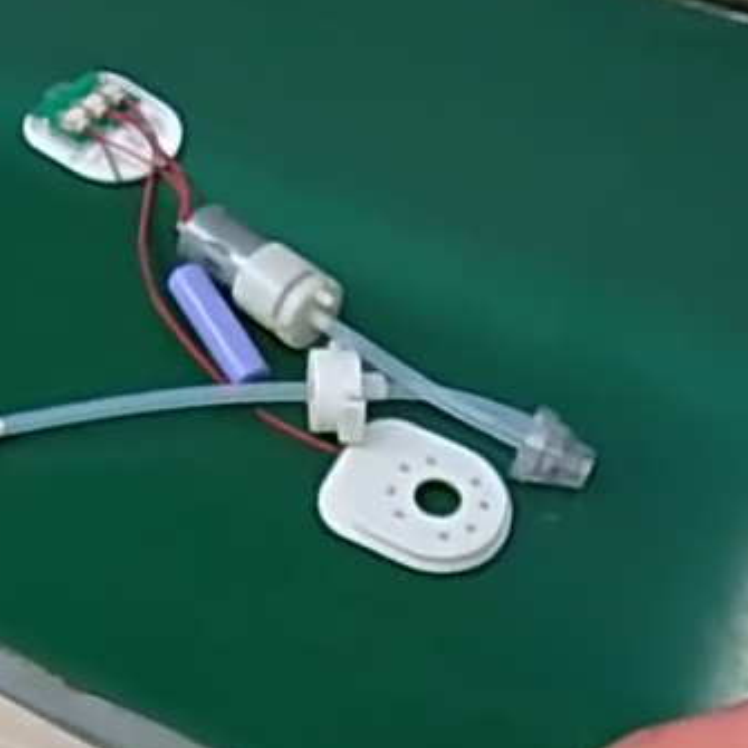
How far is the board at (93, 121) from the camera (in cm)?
57.6
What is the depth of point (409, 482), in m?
0.47
